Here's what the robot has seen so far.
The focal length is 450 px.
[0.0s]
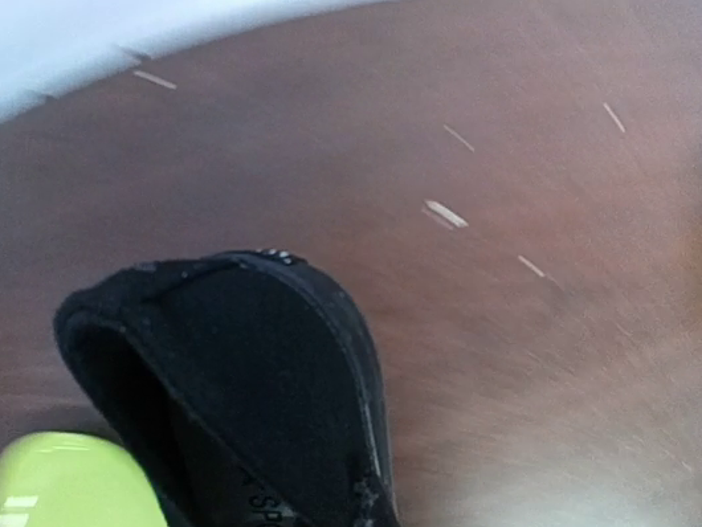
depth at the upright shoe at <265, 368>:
8.5 cm.
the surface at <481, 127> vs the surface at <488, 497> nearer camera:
The surface at <488, 497>.
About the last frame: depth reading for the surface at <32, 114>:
28.4 cm.
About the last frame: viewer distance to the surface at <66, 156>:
27.1 cm.
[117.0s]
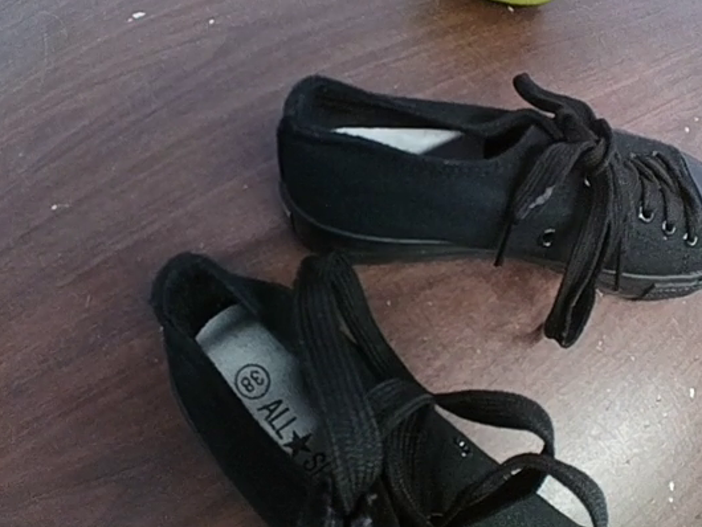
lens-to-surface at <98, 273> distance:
18.3 cm.
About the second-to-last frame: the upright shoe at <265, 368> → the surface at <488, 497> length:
18.7 cm.
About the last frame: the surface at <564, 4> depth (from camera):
27.3 cm.
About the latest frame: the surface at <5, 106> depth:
21.1 cm.
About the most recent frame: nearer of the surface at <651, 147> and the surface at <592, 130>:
The surface at <592, 130>.
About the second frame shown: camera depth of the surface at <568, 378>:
18.3 cm.
